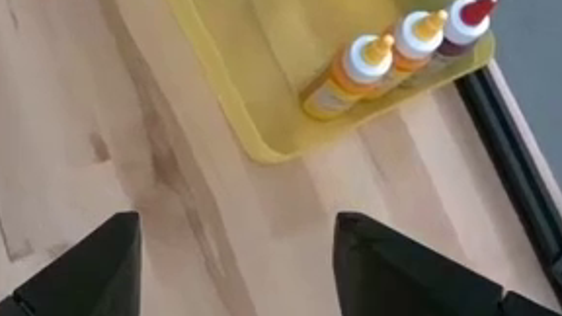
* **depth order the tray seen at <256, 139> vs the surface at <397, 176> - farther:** the surface at <397, 176>
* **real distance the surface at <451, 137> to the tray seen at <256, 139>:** 16.9 centimetres
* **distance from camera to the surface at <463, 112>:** 51.9 centimetres
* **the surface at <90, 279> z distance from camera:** 7.7 centimetres
